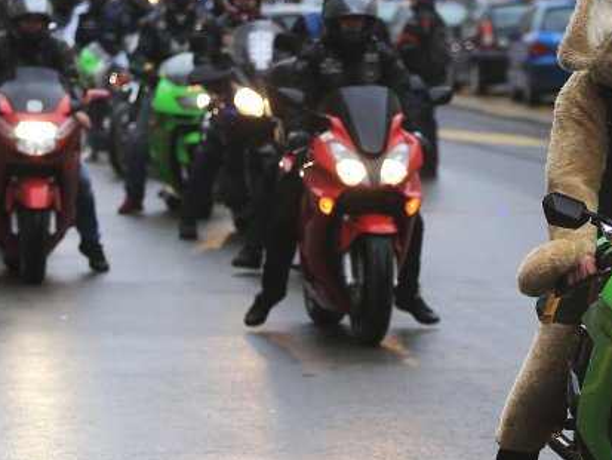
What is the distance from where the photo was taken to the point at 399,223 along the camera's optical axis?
12.4m

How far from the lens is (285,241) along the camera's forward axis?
1266cm

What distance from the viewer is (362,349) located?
12216mm

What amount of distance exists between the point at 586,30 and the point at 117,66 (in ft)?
58.2

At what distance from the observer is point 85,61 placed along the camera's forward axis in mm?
27453

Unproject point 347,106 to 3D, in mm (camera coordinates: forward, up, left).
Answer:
(12439, 571, -191)

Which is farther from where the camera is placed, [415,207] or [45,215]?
[45,215]

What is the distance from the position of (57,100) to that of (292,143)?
272 cm

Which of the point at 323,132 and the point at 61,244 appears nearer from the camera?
the point at 323,132

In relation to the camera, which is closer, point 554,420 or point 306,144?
point 554,420

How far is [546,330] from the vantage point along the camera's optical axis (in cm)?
746

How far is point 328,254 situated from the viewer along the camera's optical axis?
492 inches

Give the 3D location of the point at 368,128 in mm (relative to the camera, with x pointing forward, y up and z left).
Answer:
(12365, 465, -285)

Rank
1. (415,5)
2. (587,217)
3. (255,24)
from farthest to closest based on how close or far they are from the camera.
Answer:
(415,5), (255,24), (587,217)

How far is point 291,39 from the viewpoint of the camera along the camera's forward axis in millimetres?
15740

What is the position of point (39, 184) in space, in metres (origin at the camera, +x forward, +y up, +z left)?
(14.81, 0.25, 1.46)

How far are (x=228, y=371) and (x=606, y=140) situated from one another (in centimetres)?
414

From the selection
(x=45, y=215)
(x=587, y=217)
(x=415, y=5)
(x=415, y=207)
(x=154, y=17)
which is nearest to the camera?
(x=587, y=217)

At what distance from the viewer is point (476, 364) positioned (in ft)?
38.1

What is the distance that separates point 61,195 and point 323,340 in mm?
2961

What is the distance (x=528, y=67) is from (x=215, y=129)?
66.6ft

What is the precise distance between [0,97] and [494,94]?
28.8 meters

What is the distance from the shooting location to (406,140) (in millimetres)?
12500
